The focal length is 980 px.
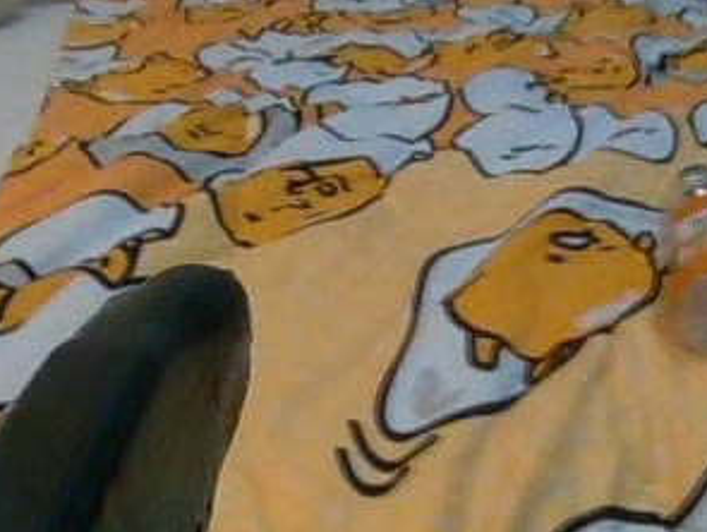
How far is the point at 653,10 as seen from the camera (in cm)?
111.9

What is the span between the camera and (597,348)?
0.467 meters

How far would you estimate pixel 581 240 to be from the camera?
561 mm

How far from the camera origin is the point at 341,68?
980mm

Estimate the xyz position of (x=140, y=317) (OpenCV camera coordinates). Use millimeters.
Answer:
(-19, 4, 88)

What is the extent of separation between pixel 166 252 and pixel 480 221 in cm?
19.1

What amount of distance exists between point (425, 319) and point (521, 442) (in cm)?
10.1

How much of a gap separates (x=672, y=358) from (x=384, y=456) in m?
0.154

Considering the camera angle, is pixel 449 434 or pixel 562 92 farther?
pixel 562 92

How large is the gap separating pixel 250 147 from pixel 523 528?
17.86 inches

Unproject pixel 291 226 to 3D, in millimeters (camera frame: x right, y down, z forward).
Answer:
(-38, -25, 619)

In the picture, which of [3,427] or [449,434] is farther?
[449,434]

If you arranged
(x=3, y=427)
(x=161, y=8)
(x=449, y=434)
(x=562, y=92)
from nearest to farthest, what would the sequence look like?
(x=3, y=427), (x=449, y=434), (x=562, y=92), (x=161, y=8)

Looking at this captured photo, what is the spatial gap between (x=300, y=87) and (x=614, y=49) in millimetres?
325

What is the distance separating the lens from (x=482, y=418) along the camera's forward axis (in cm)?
43.0

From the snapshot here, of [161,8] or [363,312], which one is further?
[161,8]

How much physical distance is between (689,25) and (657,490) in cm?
78.3

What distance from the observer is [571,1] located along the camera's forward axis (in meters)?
1.227

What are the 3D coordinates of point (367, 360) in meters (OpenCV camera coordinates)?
(0.008, 0.046, 0.474)

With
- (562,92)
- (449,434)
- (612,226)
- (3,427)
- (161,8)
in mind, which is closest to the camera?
(3,427)

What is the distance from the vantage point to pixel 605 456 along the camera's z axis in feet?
1.373

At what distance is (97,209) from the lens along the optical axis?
0.647 meters

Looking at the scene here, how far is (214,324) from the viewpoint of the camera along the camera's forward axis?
0.311 feet
